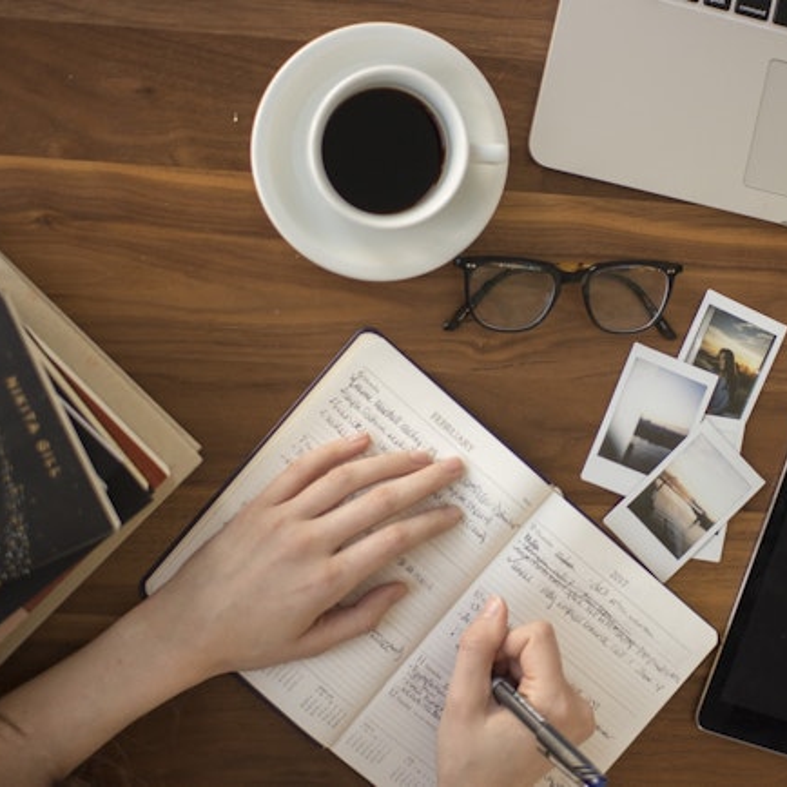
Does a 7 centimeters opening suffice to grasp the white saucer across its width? no
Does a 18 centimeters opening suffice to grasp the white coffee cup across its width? yes
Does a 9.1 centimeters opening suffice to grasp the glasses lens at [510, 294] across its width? yes
